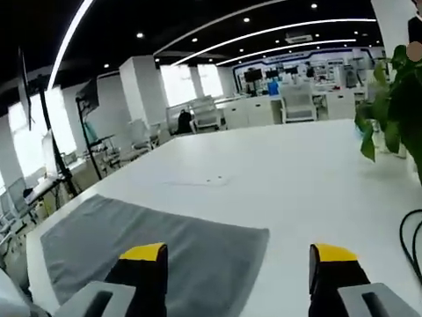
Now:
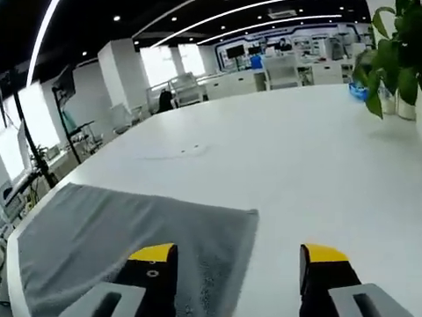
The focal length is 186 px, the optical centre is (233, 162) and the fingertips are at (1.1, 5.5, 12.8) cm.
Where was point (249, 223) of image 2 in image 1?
[261, 239]
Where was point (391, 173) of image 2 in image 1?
[374, 208]
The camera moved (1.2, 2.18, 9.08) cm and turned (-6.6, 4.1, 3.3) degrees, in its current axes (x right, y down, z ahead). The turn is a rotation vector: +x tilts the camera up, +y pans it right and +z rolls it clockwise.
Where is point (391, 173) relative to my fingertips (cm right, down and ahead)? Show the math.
Match in image 1: (374, 208)
Lens distortion: too large to triangulate
Estimated depth ≈ 18.8 cm
Right of the camera ≈ 21.9 cm
Down from the camera ≈ 1.6 cm
Offset = (right, down, depth) - fingertips = (21.9, 1.6, 18.8) - (1.1, 5.5, 12.8) = (20.8, -3.9, 6.0) cm
Between the fingers? no
